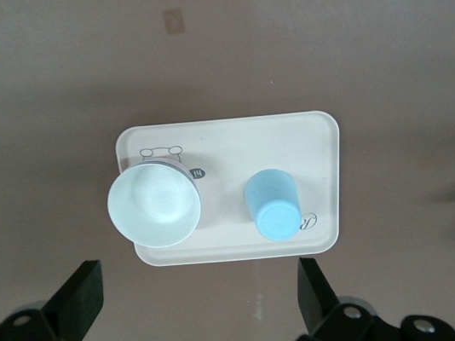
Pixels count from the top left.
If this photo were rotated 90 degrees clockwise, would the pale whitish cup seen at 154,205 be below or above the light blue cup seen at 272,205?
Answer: Above
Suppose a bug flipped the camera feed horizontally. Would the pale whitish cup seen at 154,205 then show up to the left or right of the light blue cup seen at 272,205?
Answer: Right
